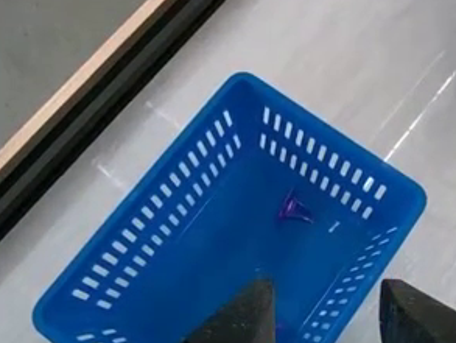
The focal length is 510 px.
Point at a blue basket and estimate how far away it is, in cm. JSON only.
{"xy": [232, 239], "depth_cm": 28.3}
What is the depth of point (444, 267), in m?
0.281
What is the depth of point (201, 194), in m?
0.283
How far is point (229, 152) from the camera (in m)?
0.283
